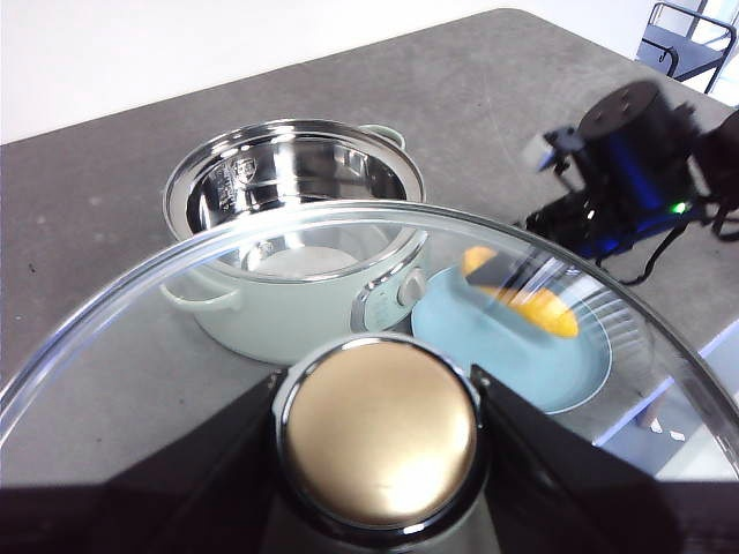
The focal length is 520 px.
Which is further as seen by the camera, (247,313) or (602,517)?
(247,313)

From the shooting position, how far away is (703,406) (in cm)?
16.0

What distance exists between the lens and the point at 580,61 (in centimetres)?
98.7

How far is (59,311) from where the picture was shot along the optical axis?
0.551 m

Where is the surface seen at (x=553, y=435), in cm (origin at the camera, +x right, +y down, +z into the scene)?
(3.1, 2.8, 9.3)

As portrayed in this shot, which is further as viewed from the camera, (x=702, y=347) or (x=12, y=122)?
(x=12, y=122)

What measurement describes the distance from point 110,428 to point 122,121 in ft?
1.736

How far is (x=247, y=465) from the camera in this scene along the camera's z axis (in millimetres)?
97

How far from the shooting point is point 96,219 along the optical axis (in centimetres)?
64.9

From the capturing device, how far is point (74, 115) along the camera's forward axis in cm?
79.1

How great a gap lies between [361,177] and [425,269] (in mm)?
153

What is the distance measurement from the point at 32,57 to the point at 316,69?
434 millimetres

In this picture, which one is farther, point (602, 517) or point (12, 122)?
point (12, 122)

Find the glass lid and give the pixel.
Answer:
[140, 335]

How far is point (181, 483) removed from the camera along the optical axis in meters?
0.079

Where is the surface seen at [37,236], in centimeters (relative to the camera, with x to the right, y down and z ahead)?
(-40.5, -4.9, 62.6)

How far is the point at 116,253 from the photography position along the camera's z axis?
610 millimetres

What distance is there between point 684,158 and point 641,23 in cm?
151.3
